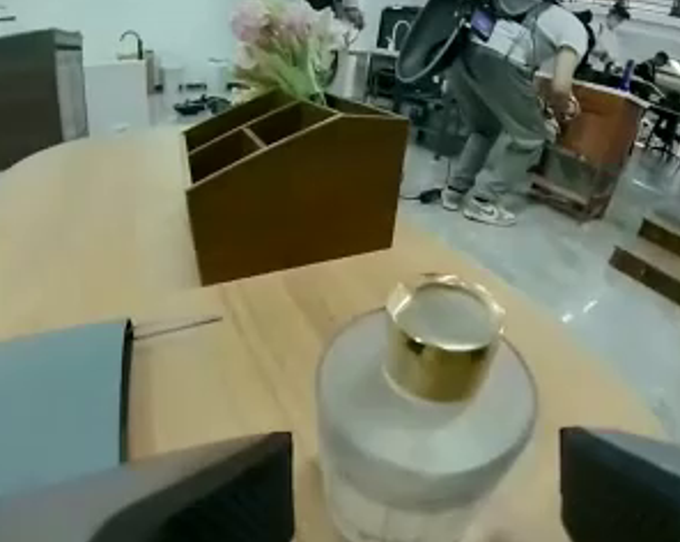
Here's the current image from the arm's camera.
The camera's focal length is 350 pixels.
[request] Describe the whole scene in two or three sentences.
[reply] A light wooden table holds a frosted container with a gold ring around its neck, a brown compartmented organizer and a flat blue-grey item, with two dark gripper fingers at the bottom edge. Pink and white flowers appear behind the organizer. In the background, a person in grey trousers stands on a shiny floor in a room with other people and equipment.
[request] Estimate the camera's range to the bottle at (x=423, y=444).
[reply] ~7.9 centimeters
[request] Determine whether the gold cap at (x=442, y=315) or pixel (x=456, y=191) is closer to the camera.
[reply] the gold cap at (x=442, y=315)
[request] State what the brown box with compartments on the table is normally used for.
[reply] It is normally used for sorting and storing small items on a desk.
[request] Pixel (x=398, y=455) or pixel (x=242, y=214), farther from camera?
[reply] pixel (x=242, y=214)
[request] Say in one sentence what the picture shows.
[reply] A gripper's view of a wooden tabletop with a frosted container and a brown organizer on it, in a busy room with people in the background.
